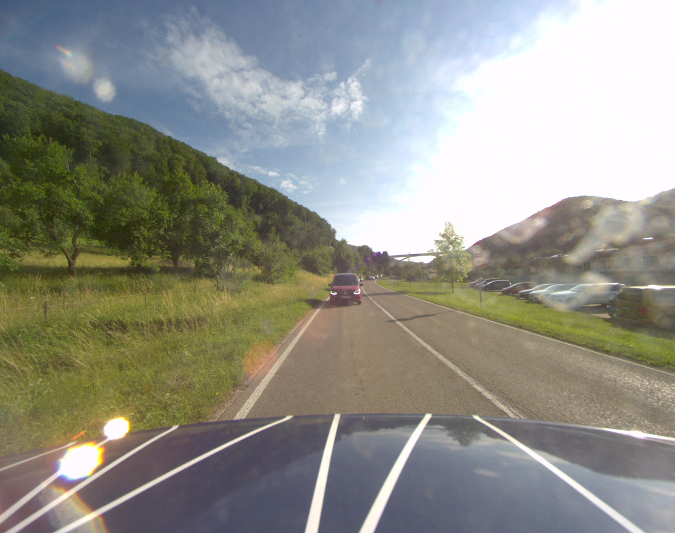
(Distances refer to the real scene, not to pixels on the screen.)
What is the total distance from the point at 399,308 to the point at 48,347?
1210cm

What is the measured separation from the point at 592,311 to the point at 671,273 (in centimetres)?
2406

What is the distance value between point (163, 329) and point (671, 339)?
18.1m

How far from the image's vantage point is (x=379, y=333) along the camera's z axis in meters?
7.83

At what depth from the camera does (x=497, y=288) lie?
4016 cm

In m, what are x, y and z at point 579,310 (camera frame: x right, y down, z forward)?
(17.41, 3.16, 19.27)

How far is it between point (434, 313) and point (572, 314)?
1197 cm

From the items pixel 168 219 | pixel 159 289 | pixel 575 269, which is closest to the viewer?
pixel 159 289

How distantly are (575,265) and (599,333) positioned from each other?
48782mm

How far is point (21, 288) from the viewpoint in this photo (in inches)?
470

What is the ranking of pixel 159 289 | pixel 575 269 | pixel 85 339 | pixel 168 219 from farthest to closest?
pixel 575 269 > pixel 168 219 > pixel 159 289 > pixel 85 339

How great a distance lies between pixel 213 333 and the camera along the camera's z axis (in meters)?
7.45

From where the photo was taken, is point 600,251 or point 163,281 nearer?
point 163,281

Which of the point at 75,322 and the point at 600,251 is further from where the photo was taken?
the point at 600,251

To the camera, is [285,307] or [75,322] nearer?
[75,322]

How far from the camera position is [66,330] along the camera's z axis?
22.0 feet

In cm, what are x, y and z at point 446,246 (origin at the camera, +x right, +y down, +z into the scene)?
(1192, -216, 2957)

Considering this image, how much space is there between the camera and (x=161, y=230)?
17244mm

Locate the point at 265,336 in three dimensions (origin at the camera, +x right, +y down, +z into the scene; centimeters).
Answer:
(-189, 186, 703)

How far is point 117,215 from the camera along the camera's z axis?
15.8 metres

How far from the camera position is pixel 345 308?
46.7 feet

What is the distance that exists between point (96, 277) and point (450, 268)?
95.4 feet

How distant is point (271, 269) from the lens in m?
24.8
